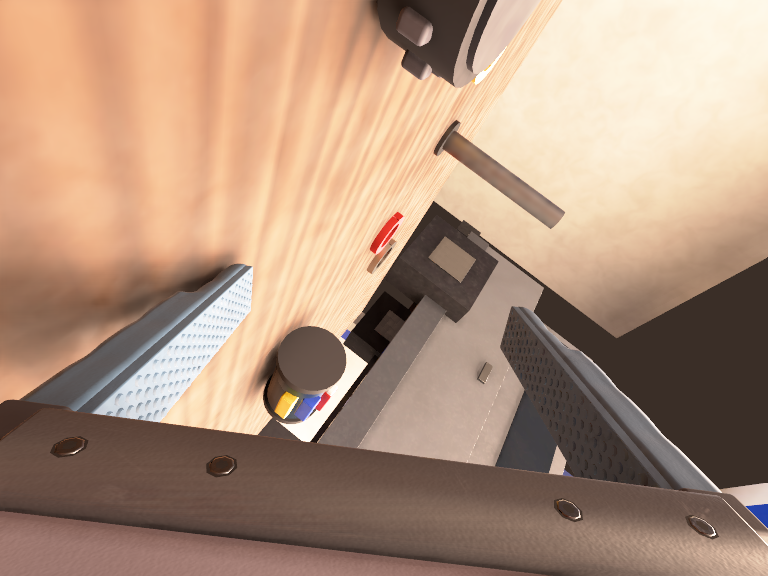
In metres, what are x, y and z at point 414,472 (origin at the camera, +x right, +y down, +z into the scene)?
(0.005, 0.033, 0.073)

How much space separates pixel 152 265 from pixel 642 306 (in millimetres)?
9502

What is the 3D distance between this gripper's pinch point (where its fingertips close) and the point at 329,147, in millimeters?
86

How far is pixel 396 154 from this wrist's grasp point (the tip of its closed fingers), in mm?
179

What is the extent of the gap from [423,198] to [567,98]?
7155 mm

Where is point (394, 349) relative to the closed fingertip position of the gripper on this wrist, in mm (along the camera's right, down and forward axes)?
(61, 338, 2126)

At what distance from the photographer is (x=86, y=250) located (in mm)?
114

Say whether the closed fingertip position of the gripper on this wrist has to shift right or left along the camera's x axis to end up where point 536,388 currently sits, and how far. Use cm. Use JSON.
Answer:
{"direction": "right", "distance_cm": 6.3}

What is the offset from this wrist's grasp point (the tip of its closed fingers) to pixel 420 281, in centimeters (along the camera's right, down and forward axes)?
(23.0, -5.1, 236.9)

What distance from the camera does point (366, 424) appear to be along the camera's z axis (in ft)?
6.725

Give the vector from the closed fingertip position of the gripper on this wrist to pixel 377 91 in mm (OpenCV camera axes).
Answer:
(-2, -113, 8)

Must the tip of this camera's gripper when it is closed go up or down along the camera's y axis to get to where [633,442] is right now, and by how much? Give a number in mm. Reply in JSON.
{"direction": "down", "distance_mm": 32}

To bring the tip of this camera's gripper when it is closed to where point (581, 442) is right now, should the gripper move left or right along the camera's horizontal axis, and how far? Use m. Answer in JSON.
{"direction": "right", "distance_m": 0.064}

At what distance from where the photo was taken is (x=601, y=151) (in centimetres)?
680.2

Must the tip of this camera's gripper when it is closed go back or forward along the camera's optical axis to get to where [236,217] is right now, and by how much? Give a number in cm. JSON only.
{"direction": "back", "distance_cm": 3.3}

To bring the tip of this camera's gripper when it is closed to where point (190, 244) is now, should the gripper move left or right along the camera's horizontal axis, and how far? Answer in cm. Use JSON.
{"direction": "left", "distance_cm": 7.3}

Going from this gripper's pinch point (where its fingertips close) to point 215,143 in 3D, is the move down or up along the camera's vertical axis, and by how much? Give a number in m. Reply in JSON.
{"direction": "up", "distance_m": 0.056}

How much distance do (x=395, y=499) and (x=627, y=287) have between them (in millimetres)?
9267

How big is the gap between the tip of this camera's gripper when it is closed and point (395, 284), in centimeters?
251.1

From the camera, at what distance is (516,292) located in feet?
9.831
